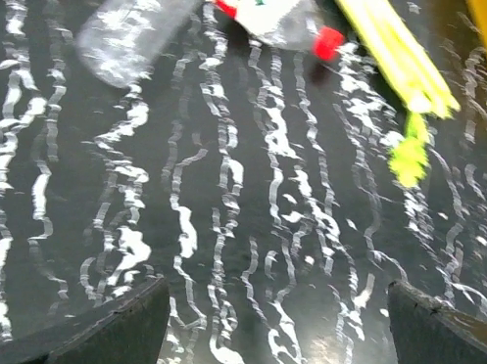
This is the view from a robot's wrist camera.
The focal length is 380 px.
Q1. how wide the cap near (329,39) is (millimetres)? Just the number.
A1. 27

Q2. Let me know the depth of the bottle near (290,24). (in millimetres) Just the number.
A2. 425

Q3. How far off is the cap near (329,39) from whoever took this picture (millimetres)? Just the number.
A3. 413

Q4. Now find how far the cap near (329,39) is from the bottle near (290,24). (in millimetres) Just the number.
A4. 50

